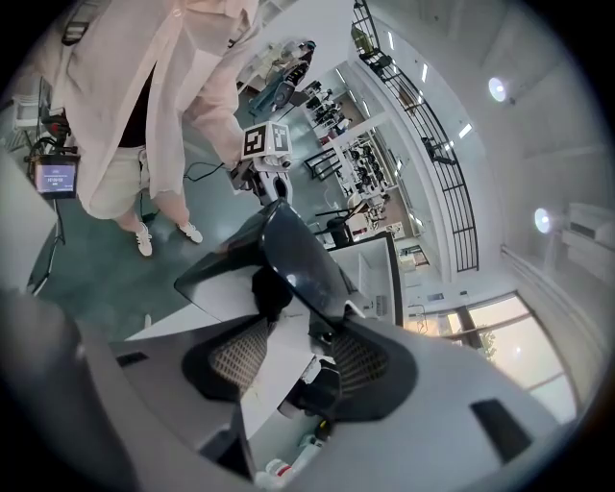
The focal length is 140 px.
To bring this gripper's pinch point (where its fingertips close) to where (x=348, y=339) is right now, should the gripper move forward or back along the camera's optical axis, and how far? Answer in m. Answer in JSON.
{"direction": "back", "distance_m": 0.025}

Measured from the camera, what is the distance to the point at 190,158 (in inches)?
42.55

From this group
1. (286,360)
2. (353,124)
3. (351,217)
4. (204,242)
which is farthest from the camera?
(353,124)

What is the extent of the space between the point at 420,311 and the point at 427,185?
3.489 m

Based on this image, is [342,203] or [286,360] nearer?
[286,360]

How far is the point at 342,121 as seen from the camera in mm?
6048

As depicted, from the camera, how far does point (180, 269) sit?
33.81 inches

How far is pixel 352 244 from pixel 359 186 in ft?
15.484

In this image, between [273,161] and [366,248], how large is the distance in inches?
17.75

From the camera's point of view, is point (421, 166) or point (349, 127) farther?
point (349, 127)

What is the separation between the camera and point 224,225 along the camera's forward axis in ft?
4.074

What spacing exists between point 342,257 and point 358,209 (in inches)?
59.66

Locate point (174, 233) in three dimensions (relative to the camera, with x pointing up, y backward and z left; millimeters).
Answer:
(74, -884, 929)

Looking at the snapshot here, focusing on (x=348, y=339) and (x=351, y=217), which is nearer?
(x=348, y=339)

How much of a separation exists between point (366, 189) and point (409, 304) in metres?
3.694

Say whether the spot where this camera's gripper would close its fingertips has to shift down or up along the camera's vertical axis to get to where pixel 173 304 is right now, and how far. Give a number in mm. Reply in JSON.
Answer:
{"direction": "down", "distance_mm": 361}

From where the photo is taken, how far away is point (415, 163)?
3042 mm

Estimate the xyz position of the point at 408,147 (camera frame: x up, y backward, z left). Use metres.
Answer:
(2.631, -2.967, -2.985)

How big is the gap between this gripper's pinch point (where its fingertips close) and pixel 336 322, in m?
0.037

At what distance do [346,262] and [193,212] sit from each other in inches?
47.50

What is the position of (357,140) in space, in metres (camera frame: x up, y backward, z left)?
(3.244, -3.820, -1.841)

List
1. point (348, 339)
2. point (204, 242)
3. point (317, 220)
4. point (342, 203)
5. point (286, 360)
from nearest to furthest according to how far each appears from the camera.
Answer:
point (348, 339) → point (286, 360) → point (204, 242) → point (317, 220) → point (342, 203)

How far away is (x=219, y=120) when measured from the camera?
242 mm

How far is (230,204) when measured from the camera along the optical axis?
133.8 centimetres

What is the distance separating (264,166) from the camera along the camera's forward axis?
0.823 ft

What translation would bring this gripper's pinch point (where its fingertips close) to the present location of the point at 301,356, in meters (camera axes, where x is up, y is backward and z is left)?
(-0.555, -0.565, -0.017)

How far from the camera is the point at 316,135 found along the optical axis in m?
4.359
